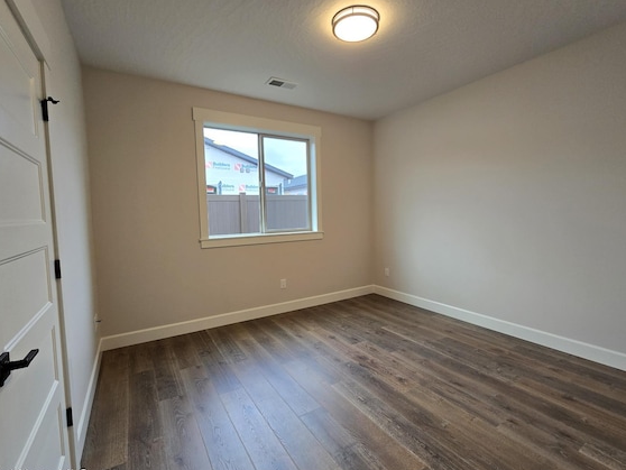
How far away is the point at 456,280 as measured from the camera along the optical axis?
3.50m

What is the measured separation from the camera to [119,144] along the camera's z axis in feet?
9.34

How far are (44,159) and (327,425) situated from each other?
6.72 ft

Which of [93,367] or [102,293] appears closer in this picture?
[93,367]

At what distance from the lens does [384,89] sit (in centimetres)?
329

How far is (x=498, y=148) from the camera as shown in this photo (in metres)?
3.00

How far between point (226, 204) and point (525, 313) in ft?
11.2

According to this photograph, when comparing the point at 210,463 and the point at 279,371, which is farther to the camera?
the point at 279,371

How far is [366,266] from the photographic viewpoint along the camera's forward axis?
15.1 ft

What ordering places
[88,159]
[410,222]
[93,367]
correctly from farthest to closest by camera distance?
[410,222], [88,159], [93,367]

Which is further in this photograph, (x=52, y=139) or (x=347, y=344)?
(x=347, y=344)

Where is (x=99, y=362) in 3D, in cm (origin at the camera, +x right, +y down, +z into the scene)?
(-183, 109, 257)

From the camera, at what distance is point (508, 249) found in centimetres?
298

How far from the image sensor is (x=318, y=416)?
190 centimetres

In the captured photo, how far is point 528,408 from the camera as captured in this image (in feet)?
6.28

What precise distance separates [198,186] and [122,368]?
6.02ft

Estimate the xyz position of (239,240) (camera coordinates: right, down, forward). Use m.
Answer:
(-0.87, 0.06, 3.50)

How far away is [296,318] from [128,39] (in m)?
3.14

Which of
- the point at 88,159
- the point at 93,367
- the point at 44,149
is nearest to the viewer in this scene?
the point at 44,149

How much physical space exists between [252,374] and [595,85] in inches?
142

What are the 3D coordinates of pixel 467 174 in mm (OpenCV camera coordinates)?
(1738, -685, 3294)

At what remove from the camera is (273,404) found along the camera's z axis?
204cm

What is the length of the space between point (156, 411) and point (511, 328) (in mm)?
3229
